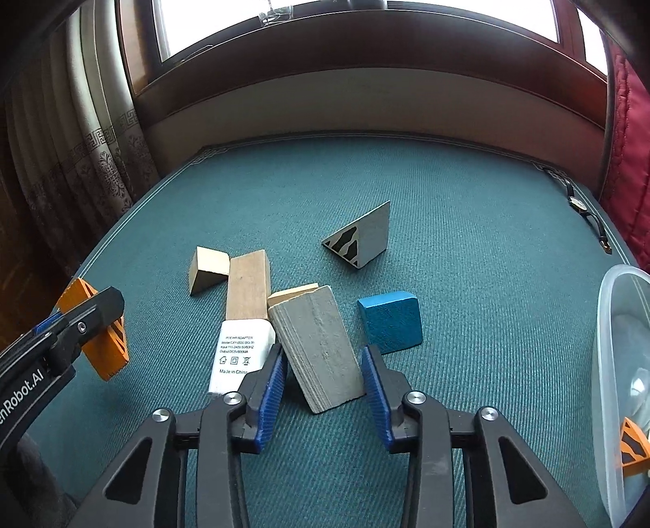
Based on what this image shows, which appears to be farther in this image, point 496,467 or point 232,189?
point 232,189

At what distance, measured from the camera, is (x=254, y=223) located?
0.732ft

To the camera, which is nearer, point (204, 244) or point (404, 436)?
point (404, 436)

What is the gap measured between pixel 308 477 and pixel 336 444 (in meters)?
0.022

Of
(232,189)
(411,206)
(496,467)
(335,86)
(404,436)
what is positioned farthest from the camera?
(335,86)

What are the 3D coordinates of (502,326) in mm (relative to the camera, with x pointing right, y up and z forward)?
(109, -26, 125)

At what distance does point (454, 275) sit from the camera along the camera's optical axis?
155mm

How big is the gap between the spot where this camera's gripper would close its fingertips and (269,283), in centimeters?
6.5

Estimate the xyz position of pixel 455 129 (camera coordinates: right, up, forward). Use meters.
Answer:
(0.217, 0.264, 0.321)

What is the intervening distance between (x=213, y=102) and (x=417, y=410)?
1.917 feet

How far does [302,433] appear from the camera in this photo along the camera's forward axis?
107mm

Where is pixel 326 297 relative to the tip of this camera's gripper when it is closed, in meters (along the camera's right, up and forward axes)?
(-0.001, 0.031, -0.019)

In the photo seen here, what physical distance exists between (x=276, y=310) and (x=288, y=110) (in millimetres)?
431

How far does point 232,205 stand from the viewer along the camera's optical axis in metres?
0.255

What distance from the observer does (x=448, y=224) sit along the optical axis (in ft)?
0.622

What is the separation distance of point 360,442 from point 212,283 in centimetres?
14.9

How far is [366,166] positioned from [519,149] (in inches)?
12.26

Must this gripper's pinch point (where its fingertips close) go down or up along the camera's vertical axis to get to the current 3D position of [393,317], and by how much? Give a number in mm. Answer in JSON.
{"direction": "up", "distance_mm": 20}

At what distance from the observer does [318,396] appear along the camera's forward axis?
11.0cm

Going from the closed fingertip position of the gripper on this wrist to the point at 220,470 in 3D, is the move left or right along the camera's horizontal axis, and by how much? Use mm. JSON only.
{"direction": "left", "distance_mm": 27}

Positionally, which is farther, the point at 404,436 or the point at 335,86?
the point at 335,86

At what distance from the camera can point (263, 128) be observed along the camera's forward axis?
0.413 meters

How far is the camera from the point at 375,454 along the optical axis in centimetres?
9.6

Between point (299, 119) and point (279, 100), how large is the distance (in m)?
0.055

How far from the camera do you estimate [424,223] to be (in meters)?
0.193

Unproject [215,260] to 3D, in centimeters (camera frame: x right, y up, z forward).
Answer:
(-8.6, 1.9, 18.1)

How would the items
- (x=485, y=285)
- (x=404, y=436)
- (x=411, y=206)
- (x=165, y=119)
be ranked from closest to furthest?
(x=404, y=436), (x=485, y=285), (x=411, y=206), (x=165, y=119)
